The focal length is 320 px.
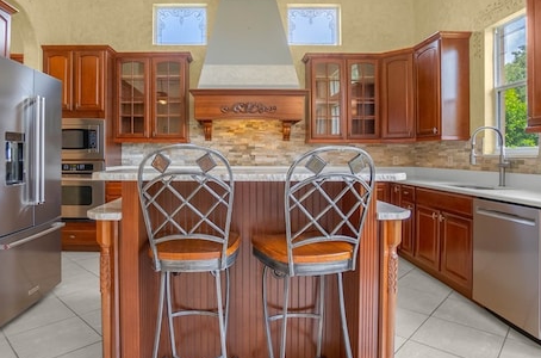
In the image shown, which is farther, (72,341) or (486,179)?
(486,179)

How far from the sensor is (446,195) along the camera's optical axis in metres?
2.97

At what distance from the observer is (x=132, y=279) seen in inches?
60.7

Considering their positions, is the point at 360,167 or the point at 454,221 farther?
the point at 454,221

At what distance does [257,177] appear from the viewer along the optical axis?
4.83 ft

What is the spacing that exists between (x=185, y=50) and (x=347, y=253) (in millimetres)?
3809

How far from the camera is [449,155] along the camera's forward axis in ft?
12.6

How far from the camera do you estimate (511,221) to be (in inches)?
90.0

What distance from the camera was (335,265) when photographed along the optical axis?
4.84ft

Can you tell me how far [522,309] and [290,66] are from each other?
3.20m

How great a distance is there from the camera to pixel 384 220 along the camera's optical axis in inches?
63.2

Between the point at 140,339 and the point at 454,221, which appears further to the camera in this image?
the point at 454,221

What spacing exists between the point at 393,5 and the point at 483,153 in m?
2.43

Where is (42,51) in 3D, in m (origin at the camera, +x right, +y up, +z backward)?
(-2.74, 1.52, -3.56)

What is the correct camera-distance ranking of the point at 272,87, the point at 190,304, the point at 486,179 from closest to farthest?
the point at 190,304, the point at 486,179, the point at 272,87

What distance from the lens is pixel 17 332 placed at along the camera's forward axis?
2136 millimetres

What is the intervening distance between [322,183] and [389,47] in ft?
12.1

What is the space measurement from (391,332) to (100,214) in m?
1.51

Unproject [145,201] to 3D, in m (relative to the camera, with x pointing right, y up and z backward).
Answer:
(-0.55, -0.09, -1.41)

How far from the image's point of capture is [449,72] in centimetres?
353

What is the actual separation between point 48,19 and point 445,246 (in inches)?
199

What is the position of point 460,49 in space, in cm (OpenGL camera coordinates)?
(203, 140, -351)

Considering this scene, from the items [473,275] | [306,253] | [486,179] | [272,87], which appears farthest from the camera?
[272,87]
